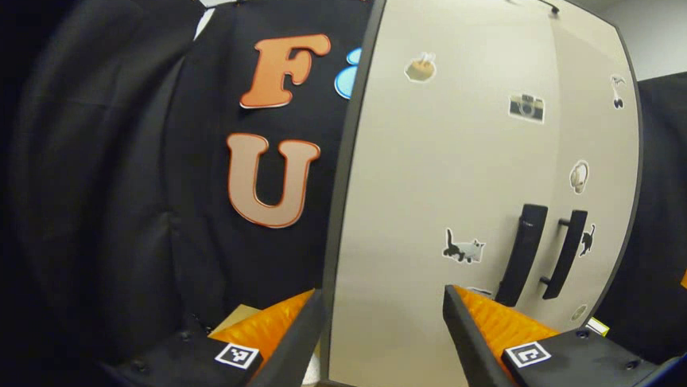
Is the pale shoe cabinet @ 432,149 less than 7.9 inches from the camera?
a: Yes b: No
b
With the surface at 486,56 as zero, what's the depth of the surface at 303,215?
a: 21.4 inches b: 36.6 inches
a
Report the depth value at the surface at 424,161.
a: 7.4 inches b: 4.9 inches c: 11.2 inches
c
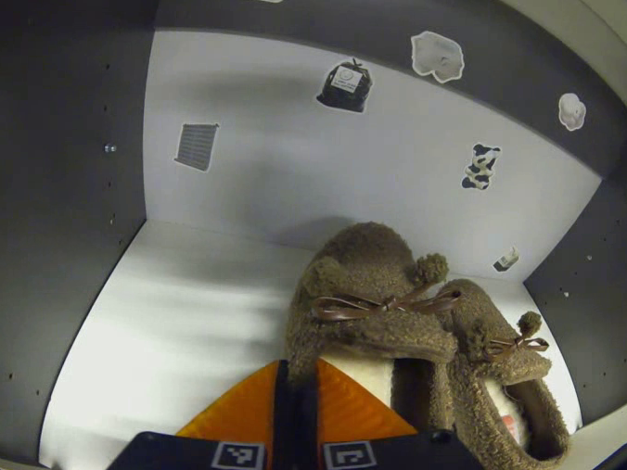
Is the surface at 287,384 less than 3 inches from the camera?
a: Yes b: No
b
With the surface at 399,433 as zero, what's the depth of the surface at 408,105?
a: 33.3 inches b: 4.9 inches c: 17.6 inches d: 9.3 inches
b
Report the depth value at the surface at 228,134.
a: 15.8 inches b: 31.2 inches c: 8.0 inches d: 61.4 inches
c
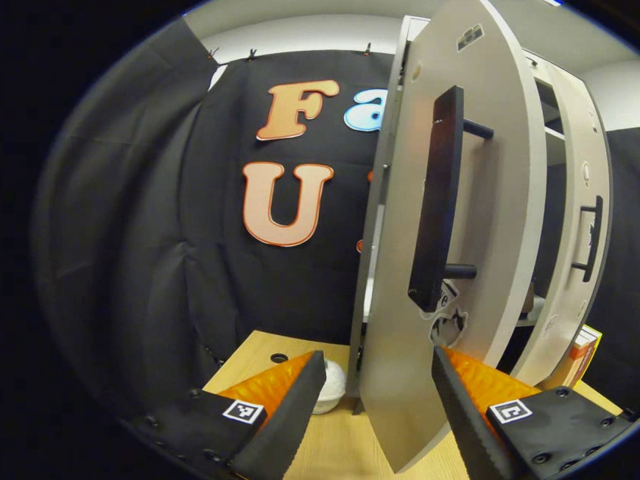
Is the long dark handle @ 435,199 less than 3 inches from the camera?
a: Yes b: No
b
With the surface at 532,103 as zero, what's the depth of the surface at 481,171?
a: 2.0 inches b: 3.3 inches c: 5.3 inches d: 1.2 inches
a
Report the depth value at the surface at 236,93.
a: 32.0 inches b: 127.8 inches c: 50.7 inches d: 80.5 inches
a
